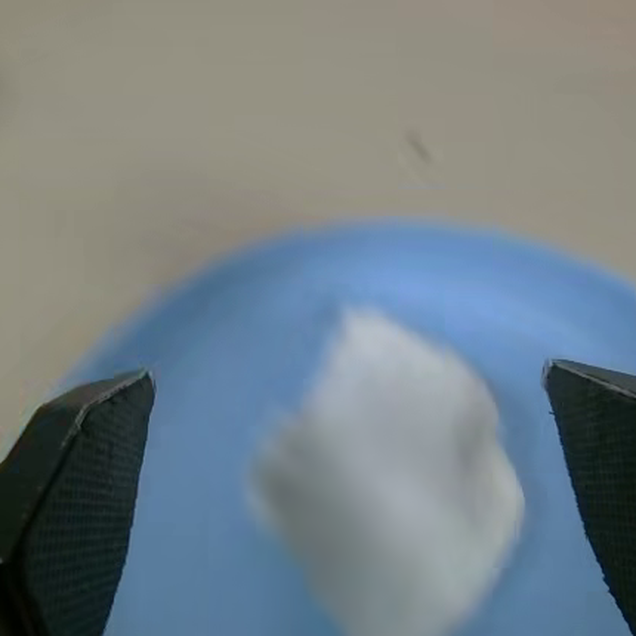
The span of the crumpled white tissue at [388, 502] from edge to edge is 2.3 inches.
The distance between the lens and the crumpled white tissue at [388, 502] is 4.9 inches.
